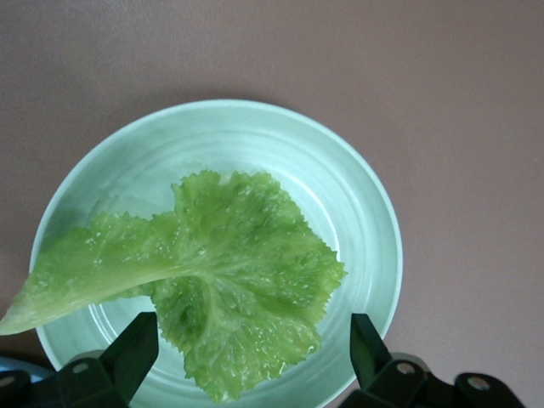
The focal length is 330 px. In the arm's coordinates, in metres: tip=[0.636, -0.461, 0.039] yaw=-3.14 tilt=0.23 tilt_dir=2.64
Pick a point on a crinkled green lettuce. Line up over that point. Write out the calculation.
Crinkled green lettuce: pixel (239, 278)
Spot straight below the gripper: (247, 308)
Error right in the image ~ -0.004 m
Error up in the image ~ 0.018 m
Image right, in the arm's axes = (cos(yaw), sin(yaw)) = (cos(-3.14), sin(-3.14)) = (-1.000, -0.002)
Image up, in the arm's axes = (-sin(yaw), cos(yaw)) = (0.002, -1.000)
Move = error right * image right + error up * image up = -0.004 * (-1.000, -0.002) + 0.018 * (0.002, -1.000) = (0.004, -0.018) m
Goal = tip + move = (0.636, -0.461) + (0.004, -0.018) = (0.640, -0.479) m
Length of the move = sqrt(0.004**2 + (-0.018)**2) = 0.018 m
Lined up to begin with (within 0.02 m)? 0.018 < 0.02, so yes
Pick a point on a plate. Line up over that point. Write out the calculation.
Plate: pixel (222, 135)
Spot straight below the gripper: (247, 308)
Error right in the image ~ -0.010 m
Error up in the image ~ 0.096 m
Image right, in the arm's axes = (cos(yaw), sin(yaw)) = (cos(-3.14), sin(-3.14)) = (-1.000, -0.002)
Image up, in the arm's axes = (-sin(yaw), cos(yaw)) = (0.002, -1.000)
Move = error right * image right + error up * image up = -0.010 * (-1.000, -0.002) + 0.096 * (0.002, -1.000) = (0.010, -0.096) m
Goal = tip + move = (0.636, -0.461) + (0.010, -0.096) = (0.646, -0.557) m
Length of the move = sqrt(0.010**2 + (-0.096)**2) = 0.097 m
Lined up to begin with (within 0.02 m)? 0.097 >= 0.02, so no
